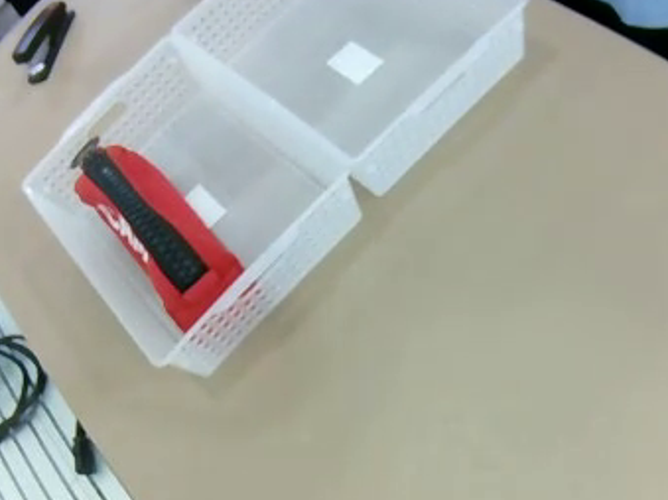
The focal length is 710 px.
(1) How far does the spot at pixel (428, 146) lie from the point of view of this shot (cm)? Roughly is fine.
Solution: Estimated at 61 centimeters.
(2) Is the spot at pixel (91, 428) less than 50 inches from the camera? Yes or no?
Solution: yes
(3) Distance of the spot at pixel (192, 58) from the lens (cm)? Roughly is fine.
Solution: Roughly 70 centimeters.
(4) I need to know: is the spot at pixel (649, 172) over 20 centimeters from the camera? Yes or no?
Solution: yes
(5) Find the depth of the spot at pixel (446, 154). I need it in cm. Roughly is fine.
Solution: 61 centimeters from the camera.
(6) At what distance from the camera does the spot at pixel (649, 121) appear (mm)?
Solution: Its depth is about 560 millimeters.
